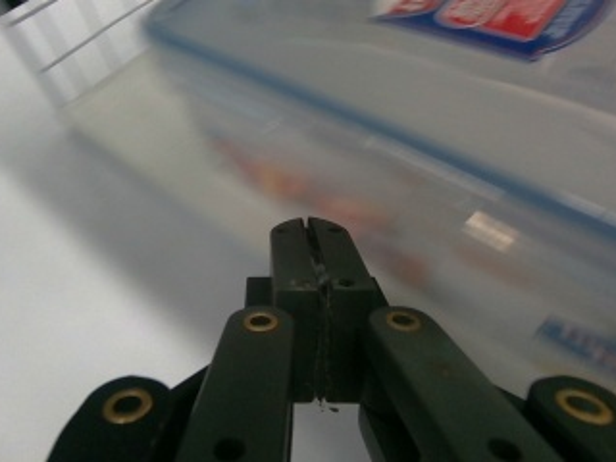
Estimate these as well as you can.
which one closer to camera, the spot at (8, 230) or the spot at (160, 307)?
spot at (160, 307)
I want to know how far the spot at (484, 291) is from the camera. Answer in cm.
15.0
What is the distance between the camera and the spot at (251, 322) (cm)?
7.1
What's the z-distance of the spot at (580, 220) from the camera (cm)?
17.3
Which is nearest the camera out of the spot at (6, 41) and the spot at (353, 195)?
spot at (353, 195)
